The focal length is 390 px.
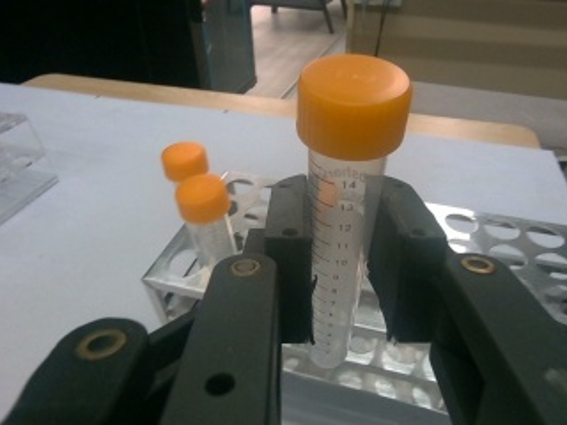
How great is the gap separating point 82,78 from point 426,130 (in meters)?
0.57

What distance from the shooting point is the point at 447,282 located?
2.68 inches

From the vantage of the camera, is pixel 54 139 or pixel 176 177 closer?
pixel 176 177

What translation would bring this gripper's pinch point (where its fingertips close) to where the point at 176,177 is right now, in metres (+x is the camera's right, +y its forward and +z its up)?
(-0.067, 0.074, 0.023)

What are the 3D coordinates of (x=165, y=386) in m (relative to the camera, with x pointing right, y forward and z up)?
(-0.018, 0.062, -0.027)

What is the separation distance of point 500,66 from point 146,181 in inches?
55.76

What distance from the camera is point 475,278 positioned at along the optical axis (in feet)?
0.21

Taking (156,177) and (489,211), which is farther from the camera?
(156,177)

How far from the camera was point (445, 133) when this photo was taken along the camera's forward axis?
1.604ft

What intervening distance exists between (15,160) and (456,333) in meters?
0.43

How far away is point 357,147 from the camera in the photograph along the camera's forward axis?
6.2 centimetres

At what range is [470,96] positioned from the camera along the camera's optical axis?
7.166ft

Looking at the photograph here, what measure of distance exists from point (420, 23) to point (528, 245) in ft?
4.62

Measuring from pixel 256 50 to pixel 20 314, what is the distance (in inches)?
116.95

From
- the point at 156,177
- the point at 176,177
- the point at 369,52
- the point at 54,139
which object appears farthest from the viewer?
the point at 369,52

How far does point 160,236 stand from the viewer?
0.33 meters

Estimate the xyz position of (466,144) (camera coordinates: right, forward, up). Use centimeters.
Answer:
(21.2, 42.8, 7.9)

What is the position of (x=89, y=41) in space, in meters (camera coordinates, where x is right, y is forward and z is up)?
(-0.655, 1.351, 0.581)

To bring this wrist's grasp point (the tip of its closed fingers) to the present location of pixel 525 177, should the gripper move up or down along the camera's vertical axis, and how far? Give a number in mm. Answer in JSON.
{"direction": "up", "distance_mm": 42}

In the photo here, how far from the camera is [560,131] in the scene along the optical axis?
183.5 cm

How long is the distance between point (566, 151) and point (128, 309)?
2.04m

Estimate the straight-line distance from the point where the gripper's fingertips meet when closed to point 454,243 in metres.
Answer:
0.12

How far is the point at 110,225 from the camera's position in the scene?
13.59 inches

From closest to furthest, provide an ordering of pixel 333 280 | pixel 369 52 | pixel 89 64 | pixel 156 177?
pixel 333 280
pixel 156 177
pixel 89 64
pixel 369 52

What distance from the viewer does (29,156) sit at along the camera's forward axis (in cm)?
38.6

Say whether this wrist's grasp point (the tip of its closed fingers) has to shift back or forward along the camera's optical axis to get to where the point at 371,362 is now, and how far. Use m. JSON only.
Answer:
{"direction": "forward", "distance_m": 0.078}

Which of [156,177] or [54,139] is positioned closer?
[156,177]
